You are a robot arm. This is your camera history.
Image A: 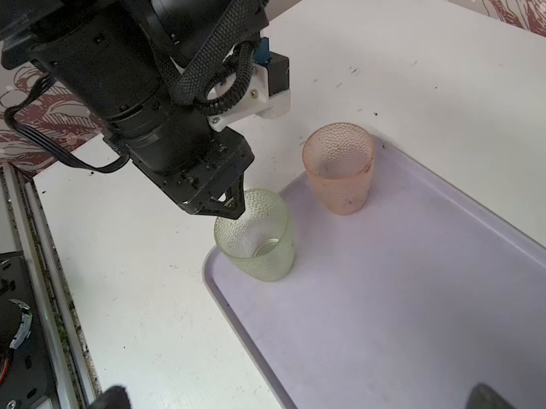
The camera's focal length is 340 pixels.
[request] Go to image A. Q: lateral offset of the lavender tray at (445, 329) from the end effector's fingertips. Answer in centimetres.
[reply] right 13.7 cm
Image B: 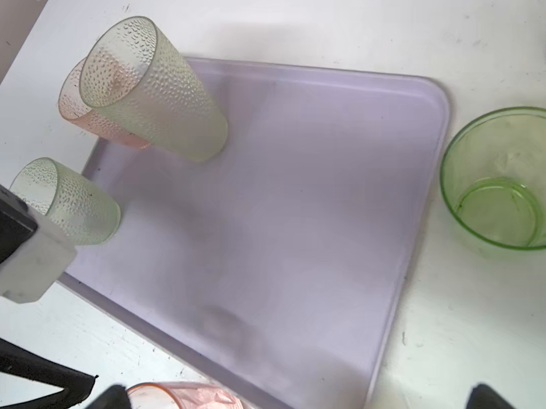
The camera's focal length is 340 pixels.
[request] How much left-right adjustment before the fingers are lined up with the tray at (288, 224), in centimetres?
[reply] left 0.7 cm
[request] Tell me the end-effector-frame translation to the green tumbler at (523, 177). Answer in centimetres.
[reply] right 15.4 cm, up 0.1 cm, forward 15.0 cm
